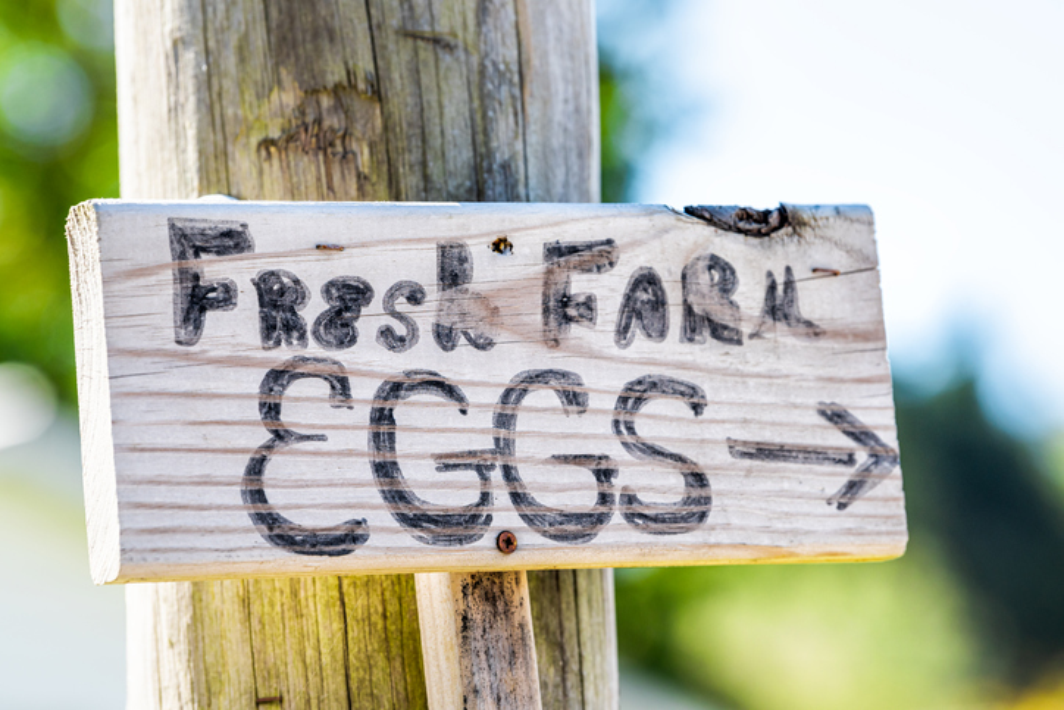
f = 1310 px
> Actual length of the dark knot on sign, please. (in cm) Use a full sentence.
The maximum extent of the dark knot on sign is roughly 4.1 centimetres.
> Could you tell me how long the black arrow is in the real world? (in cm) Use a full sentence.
The physical length of the black arrow comes to roughly 6.6 centimetres.
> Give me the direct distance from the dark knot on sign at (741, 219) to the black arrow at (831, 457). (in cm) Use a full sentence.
distance from the dark knot on sign at (741, 219) to the black arrow at (831, 457) is roughly 9.8 centimetres
